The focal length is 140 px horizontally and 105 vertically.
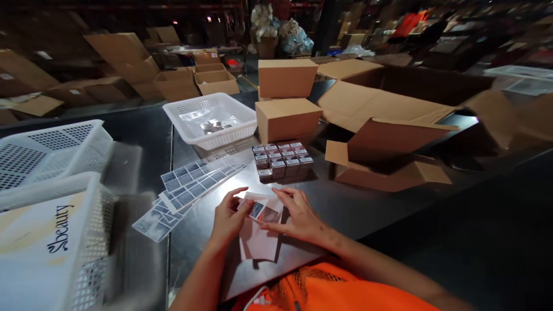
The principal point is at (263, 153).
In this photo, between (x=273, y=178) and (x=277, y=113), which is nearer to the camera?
(x=277, y=113)

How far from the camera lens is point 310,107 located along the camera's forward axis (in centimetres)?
40.8

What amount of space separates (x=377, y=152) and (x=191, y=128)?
72.5 centimetres

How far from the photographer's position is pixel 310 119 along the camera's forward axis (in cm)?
40.5

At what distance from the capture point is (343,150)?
1.332ft

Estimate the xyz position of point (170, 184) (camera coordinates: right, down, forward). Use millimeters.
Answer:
(-310, 138, 453)

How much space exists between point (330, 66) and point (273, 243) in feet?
3.309

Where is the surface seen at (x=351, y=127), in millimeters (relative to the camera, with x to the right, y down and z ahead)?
(311, -121, 482)

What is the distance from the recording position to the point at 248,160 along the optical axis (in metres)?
0.534

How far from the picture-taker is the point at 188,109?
715 millimetres

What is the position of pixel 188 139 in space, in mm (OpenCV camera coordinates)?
(-254, -58, 461)

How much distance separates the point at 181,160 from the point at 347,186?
61.7 cm

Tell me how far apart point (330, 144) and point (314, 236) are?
316 millimetres

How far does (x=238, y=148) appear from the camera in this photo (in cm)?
58.2

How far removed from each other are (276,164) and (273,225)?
0.189m

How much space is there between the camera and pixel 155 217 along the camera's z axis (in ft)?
1.240

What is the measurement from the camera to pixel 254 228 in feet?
0.995

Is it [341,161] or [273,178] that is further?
[273,178]

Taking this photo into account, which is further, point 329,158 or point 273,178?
point 273,178

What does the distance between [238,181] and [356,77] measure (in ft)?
4.668

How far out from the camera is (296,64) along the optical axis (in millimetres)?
394
